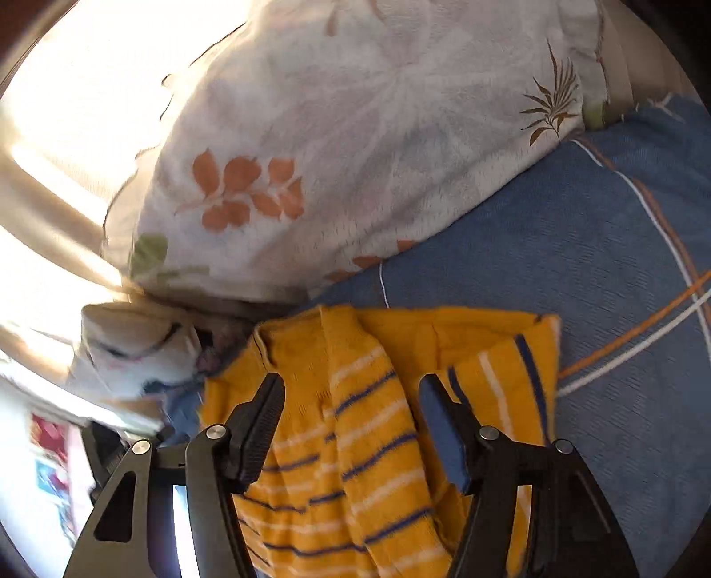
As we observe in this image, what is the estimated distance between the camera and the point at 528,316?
126 mm

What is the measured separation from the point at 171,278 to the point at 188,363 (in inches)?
6.80

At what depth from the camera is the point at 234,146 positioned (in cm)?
10.7

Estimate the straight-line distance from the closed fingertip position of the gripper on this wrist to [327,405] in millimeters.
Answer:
77

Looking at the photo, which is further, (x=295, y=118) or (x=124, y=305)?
(x=124, y=305)

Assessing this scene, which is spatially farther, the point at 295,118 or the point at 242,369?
the point at 242,369

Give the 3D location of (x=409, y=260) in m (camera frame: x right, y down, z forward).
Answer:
(0.044, -0.034, 0.204)

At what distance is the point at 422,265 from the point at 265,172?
126mm

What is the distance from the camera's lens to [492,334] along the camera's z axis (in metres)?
0.14

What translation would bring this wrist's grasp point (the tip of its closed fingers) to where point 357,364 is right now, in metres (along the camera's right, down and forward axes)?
(0.002, 0.000, 0.038)

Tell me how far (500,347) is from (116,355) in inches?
14.32

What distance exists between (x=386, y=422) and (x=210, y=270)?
0.16m

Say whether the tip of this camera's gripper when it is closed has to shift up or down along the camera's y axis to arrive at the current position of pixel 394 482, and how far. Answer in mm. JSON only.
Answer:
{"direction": "down", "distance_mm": 53}

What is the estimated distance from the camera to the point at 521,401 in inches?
4.33

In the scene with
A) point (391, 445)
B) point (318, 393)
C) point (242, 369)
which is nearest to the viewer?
point (391, 445)

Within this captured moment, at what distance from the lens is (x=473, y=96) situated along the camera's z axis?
91mm

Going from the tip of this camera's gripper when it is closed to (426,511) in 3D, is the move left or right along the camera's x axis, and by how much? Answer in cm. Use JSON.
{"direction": "right", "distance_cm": 3.5}

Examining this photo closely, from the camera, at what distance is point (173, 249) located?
15.9 centimetres

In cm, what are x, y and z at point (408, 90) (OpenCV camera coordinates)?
(2.5, -9.3, 9.0)

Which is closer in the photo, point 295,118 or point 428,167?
point 295,118

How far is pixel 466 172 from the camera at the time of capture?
13.7 cm

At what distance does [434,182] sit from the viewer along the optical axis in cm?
14.2

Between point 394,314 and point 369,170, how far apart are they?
0.10m

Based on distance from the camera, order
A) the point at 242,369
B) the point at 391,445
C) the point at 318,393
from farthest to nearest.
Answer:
the point at 242,369 → the point at 318,393 → the point at 391,445

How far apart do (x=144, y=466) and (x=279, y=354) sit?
0.22m

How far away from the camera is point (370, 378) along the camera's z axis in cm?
16.0

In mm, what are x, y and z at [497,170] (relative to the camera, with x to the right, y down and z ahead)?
(90, -83, 138)
